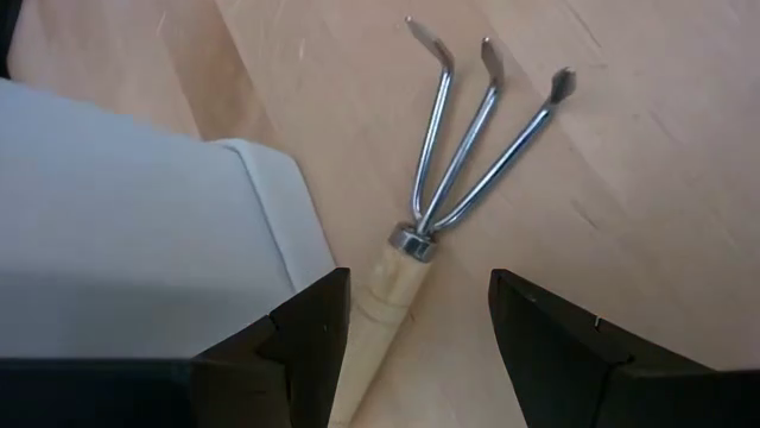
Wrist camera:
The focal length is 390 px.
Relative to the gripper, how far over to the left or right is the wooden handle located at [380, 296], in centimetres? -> Roughly 1.1 cm to the left for the wooden handle located at [380, 296].
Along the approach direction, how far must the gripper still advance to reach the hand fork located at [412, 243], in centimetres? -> Looks like 1.3 cm.
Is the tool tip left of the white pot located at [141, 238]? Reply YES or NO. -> NO
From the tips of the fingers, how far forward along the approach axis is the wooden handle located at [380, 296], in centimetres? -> Around 1.0 cm to go.
